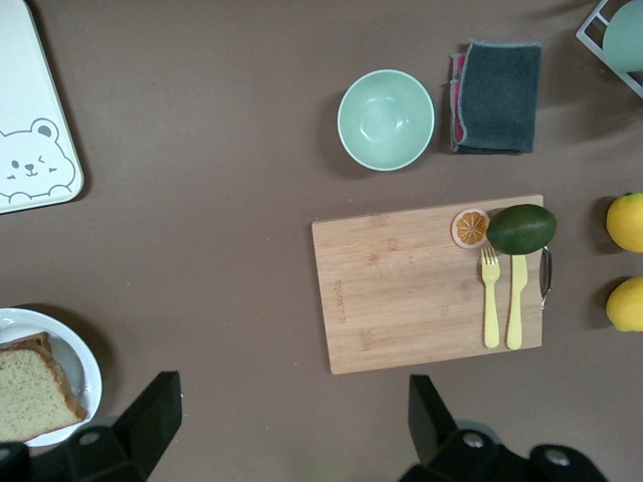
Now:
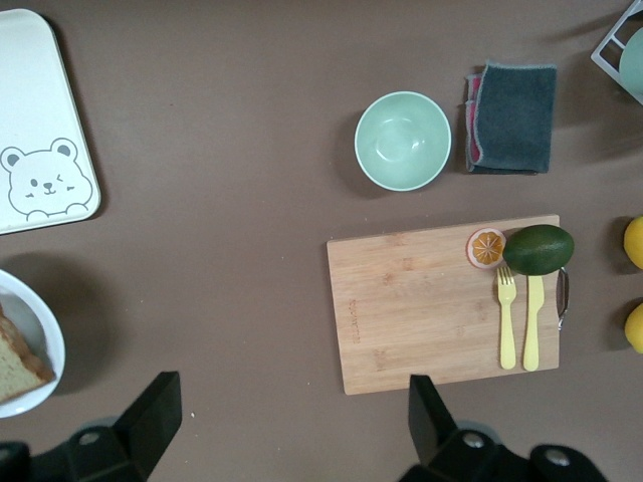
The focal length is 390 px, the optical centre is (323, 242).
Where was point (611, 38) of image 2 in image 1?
[596, 15]
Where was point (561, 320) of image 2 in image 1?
[544, 300]
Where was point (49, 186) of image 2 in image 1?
[31, 167]
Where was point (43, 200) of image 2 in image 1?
[25, 182]
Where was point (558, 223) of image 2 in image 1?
[541, 203]
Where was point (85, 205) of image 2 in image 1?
[68, 187]
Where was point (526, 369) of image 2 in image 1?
[510, 347]
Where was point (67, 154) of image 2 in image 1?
[48, 134]
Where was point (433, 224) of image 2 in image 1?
[418, 204]
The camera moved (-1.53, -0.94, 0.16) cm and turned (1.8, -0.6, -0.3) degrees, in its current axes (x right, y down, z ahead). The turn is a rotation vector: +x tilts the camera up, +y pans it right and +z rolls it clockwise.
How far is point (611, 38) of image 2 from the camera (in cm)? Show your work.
In image 1: (596, 15)
Lens distortion: small
Without the rotation = (596, 15) rotated by (-1.8, 0.6, 0.3) degrees = (598, 31)
Parallax in x = 598 − 611 = -13 px
Pixels from centre = 598 − 323 = 275 px
Depth = (focal length × move right − pixels from centre × move ahead) / parallax = (390 × (-1.53) − 275 × 0.16) / (-13) = (-596.7 − 44) / (-13) = -640.7 / (-13) = 49.3 cm
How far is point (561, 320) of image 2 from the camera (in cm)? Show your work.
In image 1: (544, 300)
Lens distortion: small
Without the rotation = (544, 300) rotated by (-1.8, 0.6, 0.3) degrees = (550, 314)
Parallax in x = 550 − 561 = -11 px
Pixels from centre = 550 − 323 = 227 px
Depth = (focal length × move right − pixels from centre × move ahead) / parallax = (390 × (-1.53) − 227 × 0.16) / (-11) = (-596.7 − 36.32) / (-11) = -633.02 / (-11) = 57.5 cm
